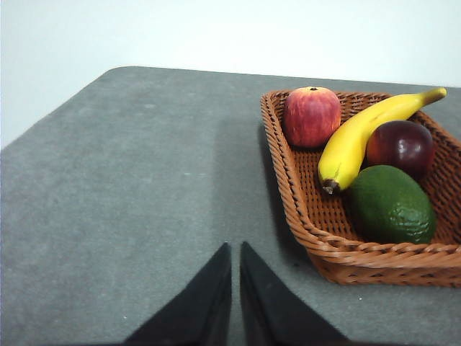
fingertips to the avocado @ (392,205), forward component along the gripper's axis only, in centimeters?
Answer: The avocado @ (392,205): 12.1 centimeters.
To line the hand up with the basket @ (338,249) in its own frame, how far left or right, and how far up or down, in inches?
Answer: Go 2.5 inches right and 1.8 inches down.
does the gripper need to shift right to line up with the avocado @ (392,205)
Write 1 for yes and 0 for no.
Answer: 1
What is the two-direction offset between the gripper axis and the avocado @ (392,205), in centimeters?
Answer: It's 11.9 centimeters right and 4.0 centimeters down.
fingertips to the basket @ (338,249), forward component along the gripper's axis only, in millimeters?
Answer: The basket @ (338,249) is 70 millimeters ahead.
